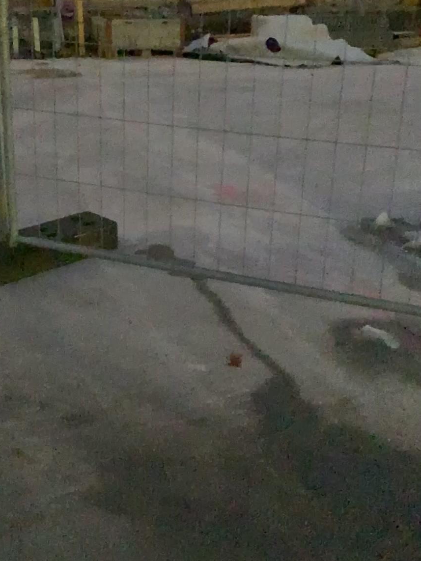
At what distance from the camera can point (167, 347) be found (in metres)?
2.93

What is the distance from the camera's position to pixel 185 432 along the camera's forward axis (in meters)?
2.46

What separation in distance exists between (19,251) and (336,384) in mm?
1597

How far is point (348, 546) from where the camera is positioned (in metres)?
2.05

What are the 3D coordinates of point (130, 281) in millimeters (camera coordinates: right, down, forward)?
(-355, 2, 3449)

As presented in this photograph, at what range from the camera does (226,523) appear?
2.10m

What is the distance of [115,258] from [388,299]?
4.06 feet

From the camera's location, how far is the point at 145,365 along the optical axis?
281 cm

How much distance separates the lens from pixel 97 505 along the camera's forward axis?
214 cm

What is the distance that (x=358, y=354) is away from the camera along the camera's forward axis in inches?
116

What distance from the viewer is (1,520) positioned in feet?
6.76

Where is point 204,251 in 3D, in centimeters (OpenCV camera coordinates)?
(-3, -13, 337)

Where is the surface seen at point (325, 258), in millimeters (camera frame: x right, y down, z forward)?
(518, -100, 3556)

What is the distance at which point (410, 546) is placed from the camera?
2057 mm
